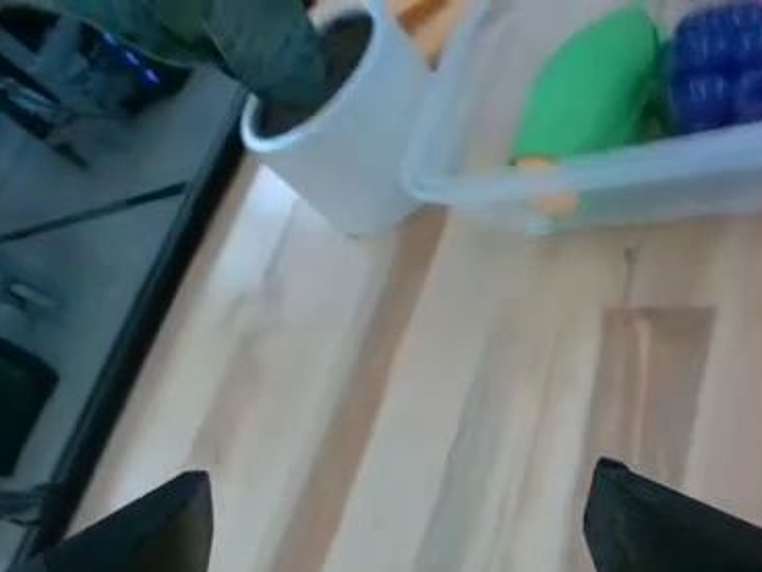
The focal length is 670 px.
The hand-frame displacement from the fingertips to the purple berry located at x=760, y=86 is 126 millimeters right, 71 millimeters up and 135 millimeters forward.
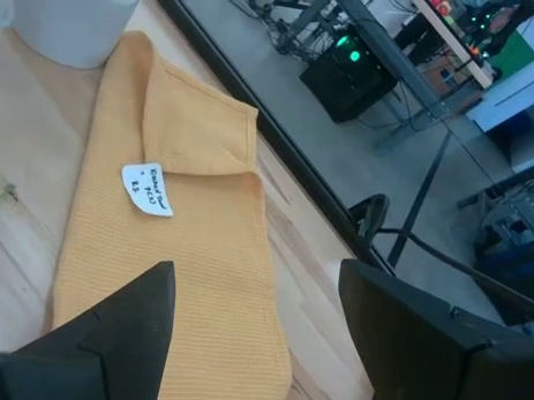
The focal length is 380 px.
The hand-frame displacement from the fingertips to the mustard cloth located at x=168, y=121 is 62 millimeters left, 9 millimeters up and 263 millimeters forward.
